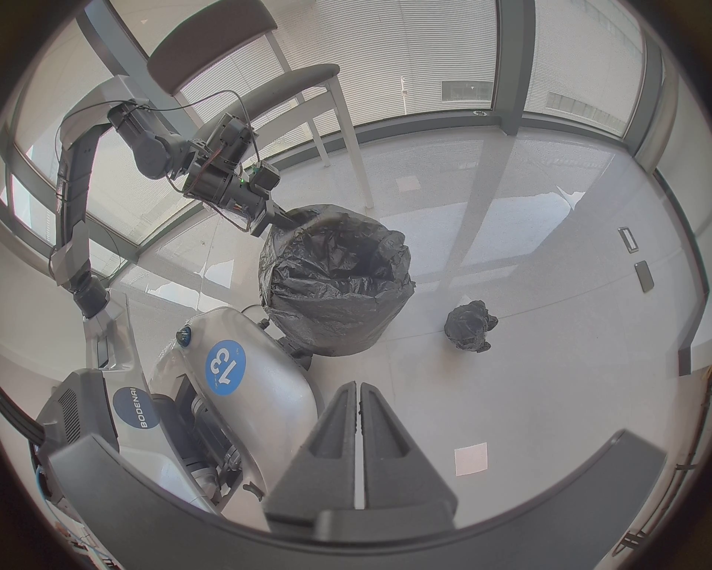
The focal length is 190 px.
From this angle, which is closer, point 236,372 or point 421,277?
point 236,372

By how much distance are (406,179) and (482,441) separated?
2.771 feet

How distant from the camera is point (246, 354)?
281mm

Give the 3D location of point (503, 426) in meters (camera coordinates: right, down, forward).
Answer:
(0.353, 0.339, 0.320)

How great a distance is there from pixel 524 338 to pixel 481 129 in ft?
3.19

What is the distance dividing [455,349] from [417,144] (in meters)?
0.84

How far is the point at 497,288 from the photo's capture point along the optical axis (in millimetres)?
443

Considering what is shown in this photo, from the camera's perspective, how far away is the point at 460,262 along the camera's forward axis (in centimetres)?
49.6

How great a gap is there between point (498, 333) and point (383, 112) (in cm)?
102.1

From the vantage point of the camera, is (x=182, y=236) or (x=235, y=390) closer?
(x=235, y=390)

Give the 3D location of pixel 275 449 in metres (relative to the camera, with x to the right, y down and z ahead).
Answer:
(-0.119, 0.241, 0.215)

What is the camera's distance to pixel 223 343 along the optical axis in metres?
0.29

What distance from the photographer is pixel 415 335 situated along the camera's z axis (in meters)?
0.46

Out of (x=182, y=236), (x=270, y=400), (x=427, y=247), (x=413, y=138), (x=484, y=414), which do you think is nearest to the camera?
(x=270, y=400)

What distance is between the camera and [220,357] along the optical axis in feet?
0.92

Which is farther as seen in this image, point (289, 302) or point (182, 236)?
point (182, 236)

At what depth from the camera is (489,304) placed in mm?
436

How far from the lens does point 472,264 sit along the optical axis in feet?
1.59

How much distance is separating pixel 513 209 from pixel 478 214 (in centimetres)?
14.2

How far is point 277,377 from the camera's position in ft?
0.88

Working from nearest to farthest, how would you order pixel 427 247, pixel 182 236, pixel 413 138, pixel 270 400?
1. pixel 270 400
2. pixel 427 247
3. pixel 413 138
4. pixel 182 236

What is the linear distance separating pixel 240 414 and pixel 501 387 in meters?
0.55

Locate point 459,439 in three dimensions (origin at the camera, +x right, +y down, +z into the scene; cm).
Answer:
(24.2, 36.4, 34.1)
